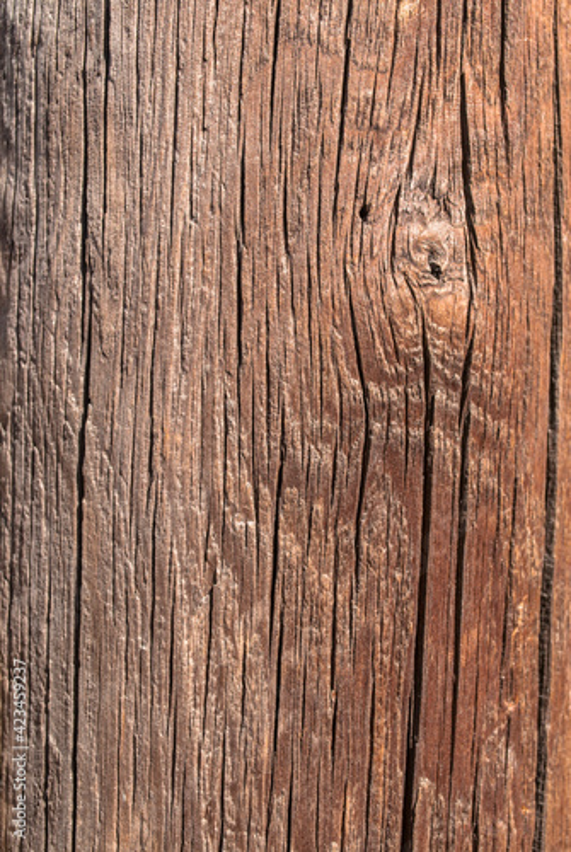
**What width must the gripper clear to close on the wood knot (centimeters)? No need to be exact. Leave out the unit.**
2

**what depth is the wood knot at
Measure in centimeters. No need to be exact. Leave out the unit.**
26

